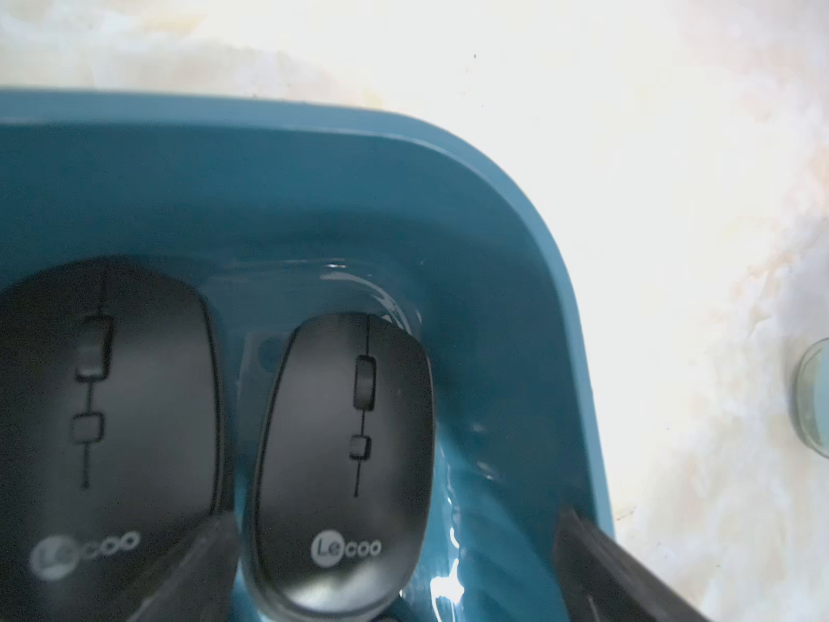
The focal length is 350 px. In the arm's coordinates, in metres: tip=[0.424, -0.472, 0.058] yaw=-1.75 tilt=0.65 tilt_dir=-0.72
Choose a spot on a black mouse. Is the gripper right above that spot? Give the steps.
Black mouse: pixel (347, 446)
Where the gripper would land: (381, 519)
Error right in the image ≈ -0.009 m
Error up in the image ≈ 0.020 m
Image right, in the arm's axes = (cos(yaw), sin(yaw)) = (cos(-1.75), sin(-1.75)) = (-0.178, -0.984)
Image up, in the arm's axes = (-sin(yaw), cos(yaw)) = (0.984, -0.178)
Move = error right × image right + error up × image up = -0.009 × (-0.178, -0.984) + 0.020 × (0.984, -0.178) = (0.021, 0.005) m
Target = tip + move = (0.424, -0.472) + (0.021, 0.005) = (0.445, -0.467) m
Length of the move = √(0.021² + 0.005²) = 0.022 m
Lined up (within 0.02 m)? 0.022 ≥ 0.02, so no
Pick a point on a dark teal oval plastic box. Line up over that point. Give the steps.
Dark teal oval plastic box: pixel (271, 178)
Where the gripper would land: (381, 519)
Error right in the image ≈ -0.031 m
Error up in the image ≈ 0.081 m
Image right, in the arm's axes = (cos(yaw), sin(yaw)) = (cos(-1.75), sin(-1.75)) = (-0.178, -0.984)
Image up, in the arm's axes = (-sin(yaw), cos(yaw)) = (0.984, -0.178)
Move = error right × image right + error up × image up = -0.031 × (-0.178, -0.984) + 0.081 × (0.984, -0.178) = (0.085, 0.016) m
Target = tip + move = (0.424, -0.472) + (0.085, 0.016) = (0.509, -0.456) m
Length of the move = √(0.085² + 0.016²) = 0.086 m
Lined up before the move (within 0.02 m)? 0.086 ≥ 0.02, so no
